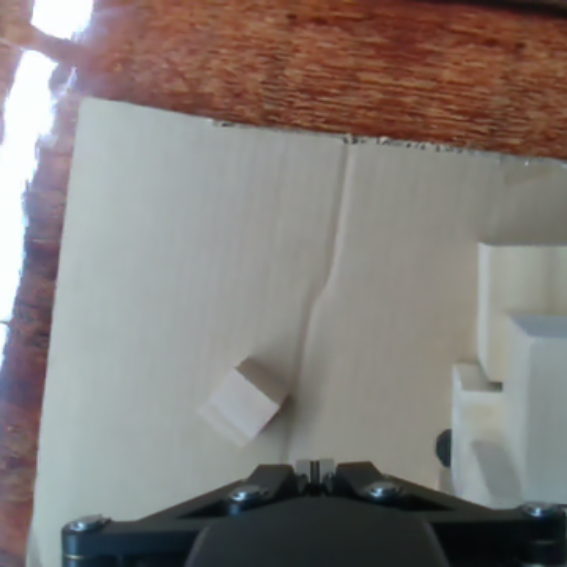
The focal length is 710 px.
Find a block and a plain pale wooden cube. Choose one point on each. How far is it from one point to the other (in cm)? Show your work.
Block: at (244, 402), depth ≈ 35.8 cm
Plain pale wooden cube: at (541, 281), depth ≈ 30.8 cm
Gap in the image plane ≈ 14.7 cm
Depth gap = 35.8 − 30.8 = 5.0 cm
Total distance = √(gap in the image plane² + depth gap²) = √(14.7² + 5.0²) = 15.5 cm
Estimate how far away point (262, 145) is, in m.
0.379
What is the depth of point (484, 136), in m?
0.371
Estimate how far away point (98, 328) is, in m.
0.395
